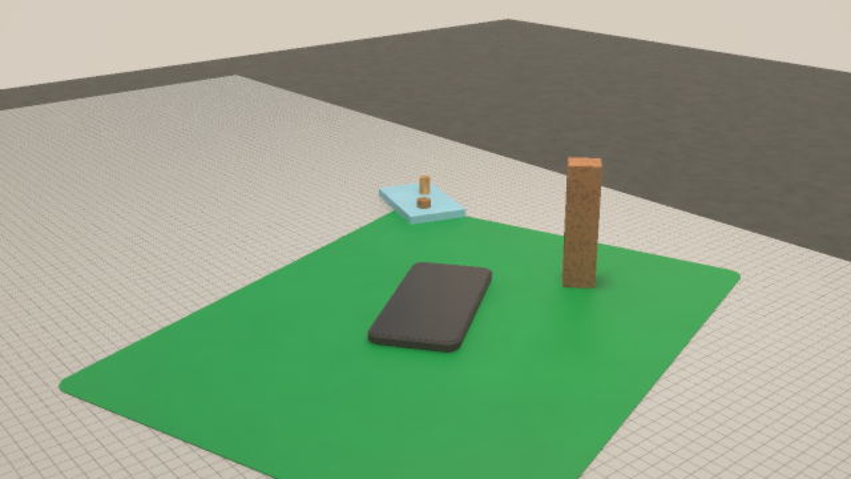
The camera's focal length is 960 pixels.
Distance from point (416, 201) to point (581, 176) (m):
0.233
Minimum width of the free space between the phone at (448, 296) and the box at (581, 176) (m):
0.057
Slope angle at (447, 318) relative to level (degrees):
0
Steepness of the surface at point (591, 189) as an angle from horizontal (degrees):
90
